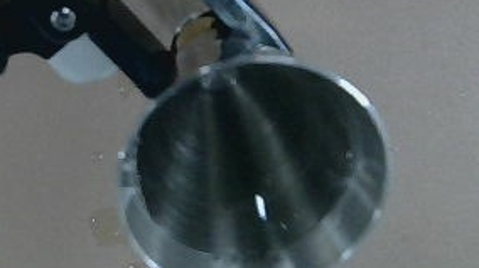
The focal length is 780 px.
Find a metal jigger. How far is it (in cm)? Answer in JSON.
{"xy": [252, 169], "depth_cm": 14.3}
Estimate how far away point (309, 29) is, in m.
0.39
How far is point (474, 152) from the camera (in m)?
0.41
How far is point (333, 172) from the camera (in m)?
0.14
